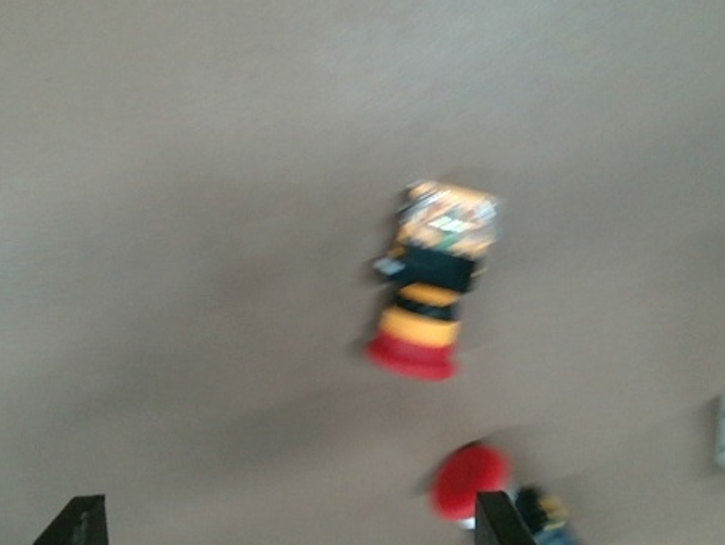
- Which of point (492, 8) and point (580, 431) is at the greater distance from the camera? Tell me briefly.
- Point (580, 431) is further.
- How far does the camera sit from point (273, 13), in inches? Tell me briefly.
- 9.8 inches, roughly.
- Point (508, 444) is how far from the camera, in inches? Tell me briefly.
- 11.6 inches or so.
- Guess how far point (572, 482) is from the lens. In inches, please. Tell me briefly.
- 11.8 inches or so.
